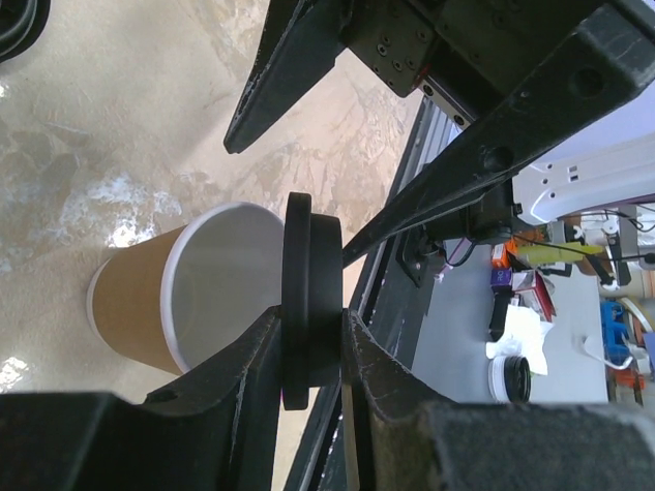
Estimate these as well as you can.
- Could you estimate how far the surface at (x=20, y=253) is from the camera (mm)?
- 192 mm.
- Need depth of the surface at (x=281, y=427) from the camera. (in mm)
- 324 mm.
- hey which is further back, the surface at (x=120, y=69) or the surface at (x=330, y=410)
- The surface at (x=330, y=410).
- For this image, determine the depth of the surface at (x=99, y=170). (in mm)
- 227 mm.
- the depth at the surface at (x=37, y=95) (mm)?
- 205 mm.
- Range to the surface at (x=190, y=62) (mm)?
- 286 mm.
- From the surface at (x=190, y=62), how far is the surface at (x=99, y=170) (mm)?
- 110 mm.
